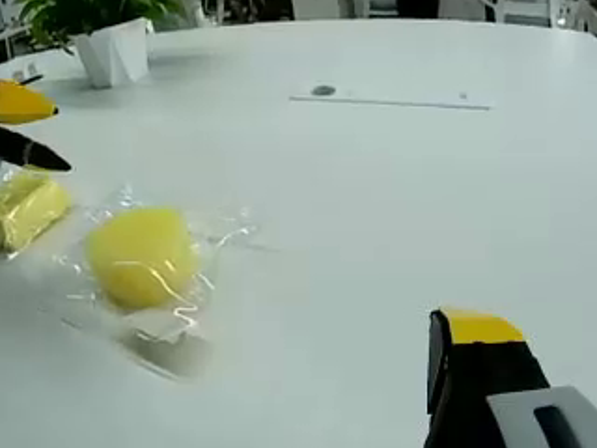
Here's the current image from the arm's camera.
Range to point x=163, y=383 (centimeters)? Leave out the unit. 21.6
does point x=211, y=336 sit further than 57 centimetres away from the lens
(Y/N) N
Depth estimate for point x=398, y=90, please. Report lengths in centimeters. Leave out the unit. 54.1
Of the two, point x=349, y=335 and point x=515, y=200, which is closest to the camera? point x=349, y=335
What distance separates point x=49, y=303 from the camera (centimeters)? Leave out the unit. 26.1
From where this photo was taken, how far away is point x=17, y=340 (centimeters)? Leave out the unit. 22.9
What's the straight distance from point x=163, y=383 over to point x=211, y=336 (centimeters)? Leave out the unit. 4.5
